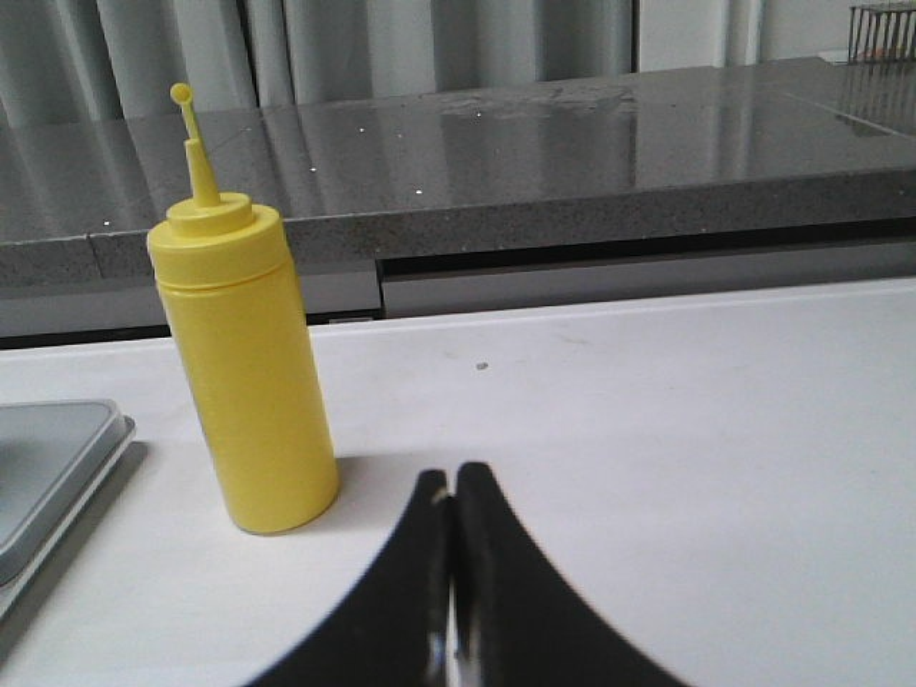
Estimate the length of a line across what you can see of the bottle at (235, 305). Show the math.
Real size ≈ 6.1 cm
Edges: (169, 324), (298, 288)
Size in the image = sqrt((298 - 169)^2 + (324 - 288)^2) = 134 px
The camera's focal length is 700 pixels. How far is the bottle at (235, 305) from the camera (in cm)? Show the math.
Depth = focal length * real size / size in the image = 700 * 6.1 / 134 = 31.9 cm
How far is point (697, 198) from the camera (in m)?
0.54
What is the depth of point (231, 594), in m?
0.34
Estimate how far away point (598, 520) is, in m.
0.36
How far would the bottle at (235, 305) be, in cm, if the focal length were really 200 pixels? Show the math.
Depth = focal length * real size / size in the image = 200 * 6.1 / 134 = 9.1 cm
